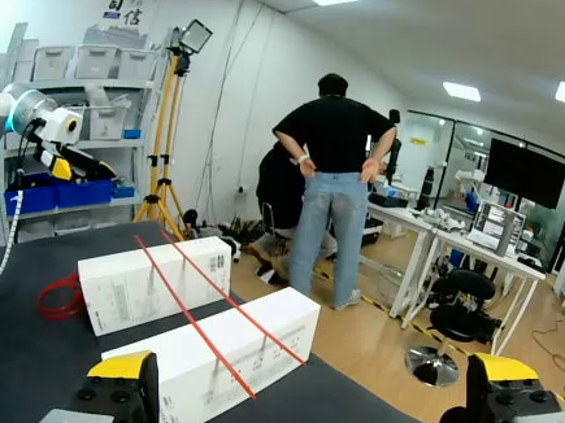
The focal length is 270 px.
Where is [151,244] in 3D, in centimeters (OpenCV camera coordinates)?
(-36.4, 8.2, 69.1)

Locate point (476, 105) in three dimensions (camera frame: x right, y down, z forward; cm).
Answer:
(336.9, -203.1, 375.5)

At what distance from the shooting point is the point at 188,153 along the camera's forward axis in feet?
8.218

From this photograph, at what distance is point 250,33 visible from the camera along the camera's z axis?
250.6 centimetres

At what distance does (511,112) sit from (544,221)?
2082 millimetres

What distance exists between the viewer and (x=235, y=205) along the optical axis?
310.3 cm

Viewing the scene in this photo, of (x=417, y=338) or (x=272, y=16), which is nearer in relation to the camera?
(x=417, y=338)

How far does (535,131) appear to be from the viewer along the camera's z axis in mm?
3249

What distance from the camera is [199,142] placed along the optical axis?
8.361 ft

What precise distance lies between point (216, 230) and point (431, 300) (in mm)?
1971

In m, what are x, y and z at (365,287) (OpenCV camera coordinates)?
(0.713, 0.651, 2.220)

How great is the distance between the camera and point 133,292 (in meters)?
0.376

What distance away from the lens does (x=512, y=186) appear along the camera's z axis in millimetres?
1417

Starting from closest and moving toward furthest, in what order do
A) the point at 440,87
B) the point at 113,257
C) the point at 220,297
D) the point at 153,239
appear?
the point at 113,257 → the point at 220,297 → the point at 153,239 → the point at 440,87

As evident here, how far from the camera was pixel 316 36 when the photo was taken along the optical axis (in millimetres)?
3115

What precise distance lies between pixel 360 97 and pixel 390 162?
1.595m

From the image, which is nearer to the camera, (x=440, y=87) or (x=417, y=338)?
(x=417, y=338)

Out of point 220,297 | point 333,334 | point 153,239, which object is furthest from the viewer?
point 333,334

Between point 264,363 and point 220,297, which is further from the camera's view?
point 220,297

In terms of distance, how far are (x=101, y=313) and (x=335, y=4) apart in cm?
311.6

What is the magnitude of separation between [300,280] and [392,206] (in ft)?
2.877

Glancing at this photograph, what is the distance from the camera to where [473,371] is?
0.068m

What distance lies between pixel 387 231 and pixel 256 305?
12.380ft
